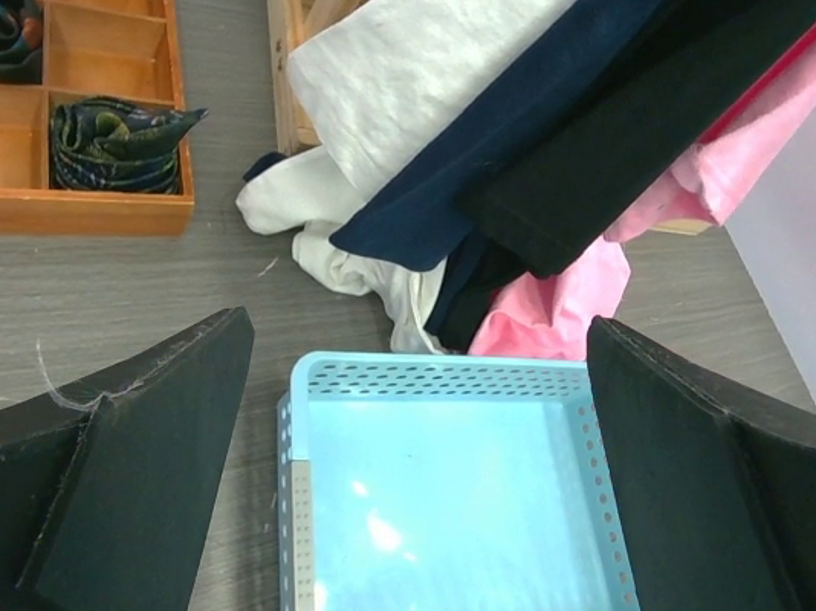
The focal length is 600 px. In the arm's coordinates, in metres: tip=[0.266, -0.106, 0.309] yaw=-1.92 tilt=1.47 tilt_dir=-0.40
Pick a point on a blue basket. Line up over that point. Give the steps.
Blue basket: at (445, 491)
Where the gripper would land: (202, 510)
Offset right in the image ~ 0.174 m
Offset up in the image ~ 0.030 m
Image right, in the arm's axes = (cos(yaw), sin(yaw)) = (cos(-1.92), sin(-1.92)) = (-0.342, -0.940)
Image up, in the arm's axes = (-sin(yaw), cos(yaw)) = (0.940, -0.342)
Move = offset right * image right + offset up * image up = 0.174 * (-0.342, -0.940) + 0.030 * (0.940, -0.342) = (-0.031, -0.174) m
Goal = tip + move = (0.266, -0.106) + (-0.031, -0.174) = (0.235, -0.280) m
Length of the move = sqrt((-0.031)**2 + (-0.174)**2) = 0.177 m
Already lined up (within 0.02 m)? 0.177 >= 0.02, so no
